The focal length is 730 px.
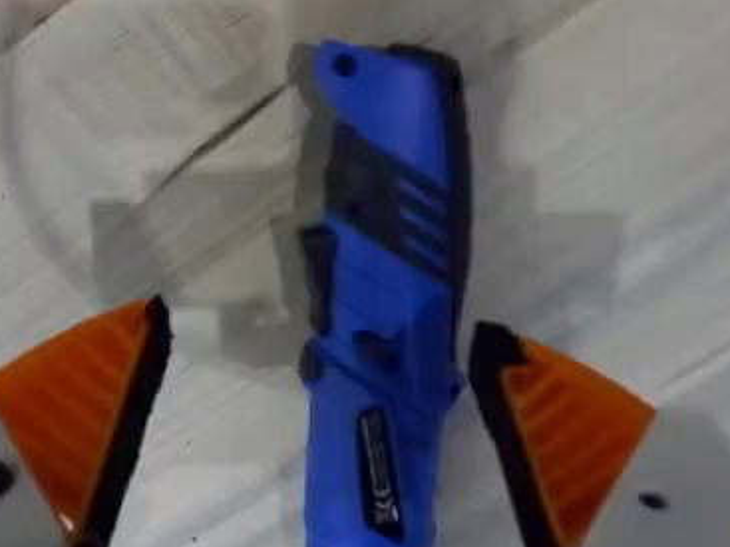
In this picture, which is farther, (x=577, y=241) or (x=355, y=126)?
(x=577, y=241)

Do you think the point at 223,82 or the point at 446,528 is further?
the point at 446,528

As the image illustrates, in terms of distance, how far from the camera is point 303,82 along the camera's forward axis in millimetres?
236

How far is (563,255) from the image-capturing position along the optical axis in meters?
0.266

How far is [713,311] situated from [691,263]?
0.87 inches

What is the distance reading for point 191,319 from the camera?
25.5 cm

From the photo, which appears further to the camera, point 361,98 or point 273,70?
point 273,70

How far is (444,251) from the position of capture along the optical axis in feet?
0.728

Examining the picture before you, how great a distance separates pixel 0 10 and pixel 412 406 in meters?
0.176

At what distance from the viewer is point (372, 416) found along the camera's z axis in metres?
0.229

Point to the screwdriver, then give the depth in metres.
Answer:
(376, 327), 0.223 metres

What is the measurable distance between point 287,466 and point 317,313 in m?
0.078

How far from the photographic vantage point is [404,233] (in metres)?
0.217

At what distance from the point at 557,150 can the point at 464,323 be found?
0.068 meters

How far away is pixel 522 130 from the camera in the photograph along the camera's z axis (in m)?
0.250

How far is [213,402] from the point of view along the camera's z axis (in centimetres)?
26.5

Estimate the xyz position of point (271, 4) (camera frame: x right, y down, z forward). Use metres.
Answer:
(-0.029, -0.084, 0.227)

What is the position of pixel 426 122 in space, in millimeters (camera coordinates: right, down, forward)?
(17, -43, 209)
